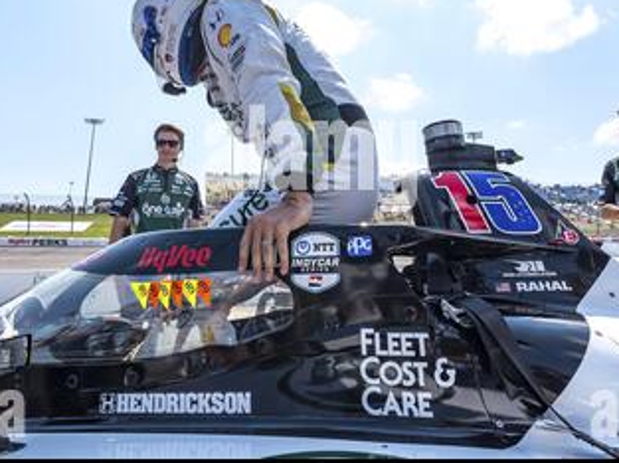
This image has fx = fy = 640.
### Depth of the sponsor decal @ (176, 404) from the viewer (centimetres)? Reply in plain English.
The estimated depth of the sponsor decal @ (176, 404) from the camera is 121.1 cm.

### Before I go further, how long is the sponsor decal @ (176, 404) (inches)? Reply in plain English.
The longest visible dimension of the sponsor decal @ (176, 404) is 11.3 in.

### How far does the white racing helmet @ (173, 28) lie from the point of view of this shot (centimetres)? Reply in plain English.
From the viewpoint of this photo, the white racing helmet @ (173, 28) is 175.9 cm away.

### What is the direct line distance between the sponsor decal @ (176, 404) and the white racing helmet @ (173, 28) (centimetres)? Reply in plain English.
The distance from the sponsor decal @ (176, 404) to the white racing helmet @ (173, 28) is 101.1 cm.

